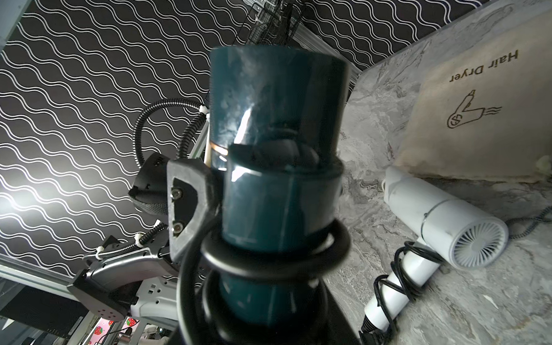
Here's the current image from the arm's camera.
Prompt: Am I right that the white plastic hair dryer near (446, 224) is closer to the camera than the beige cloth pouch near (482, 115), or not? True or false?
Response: true

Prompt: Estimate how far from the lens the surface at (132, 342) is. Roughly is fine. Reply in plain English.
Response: 32 in from the camera.

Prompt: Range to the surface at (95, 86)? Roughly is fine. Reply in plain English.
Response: Roughly 23 in.

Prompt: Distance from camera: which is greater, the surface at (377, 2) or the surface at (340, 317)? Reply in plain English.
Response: The surface at (377, 2) is farther.

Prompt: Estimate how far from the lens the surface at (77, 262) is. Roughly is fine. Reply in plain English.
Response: 24 in or so.

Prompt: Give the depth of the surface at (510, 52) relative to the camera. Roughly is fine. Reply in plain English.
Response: 13 in from the camera.

